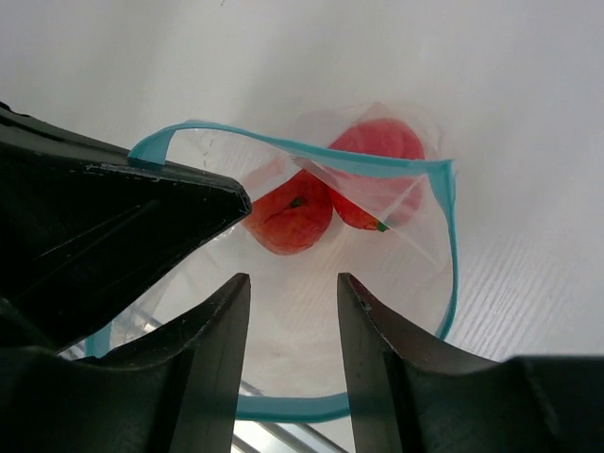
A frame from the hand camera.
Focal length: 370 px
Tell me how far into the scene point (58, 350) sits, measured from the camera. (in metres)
The depth is 0.112 m.
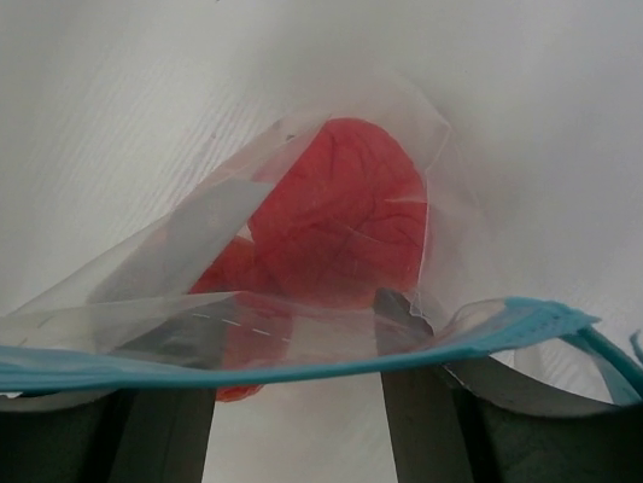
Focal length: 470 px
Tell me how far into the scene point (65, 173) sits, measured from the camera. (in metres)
The depth is 0.245 m.
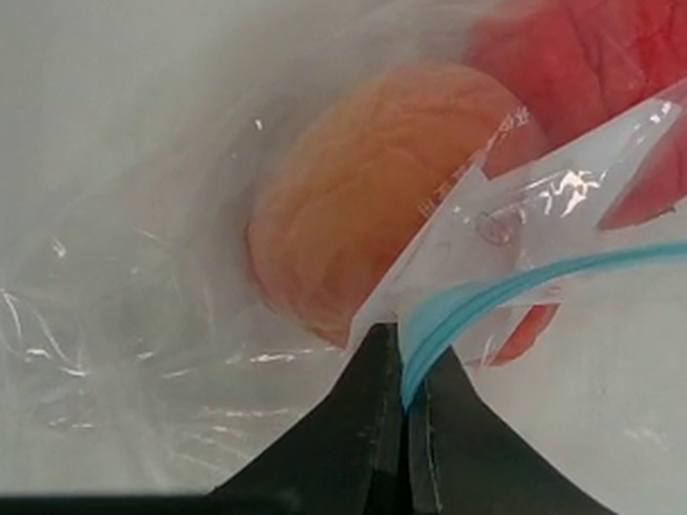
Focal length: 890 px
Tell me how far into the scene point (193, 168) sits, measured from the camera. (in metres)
The depth is 0.201 m.
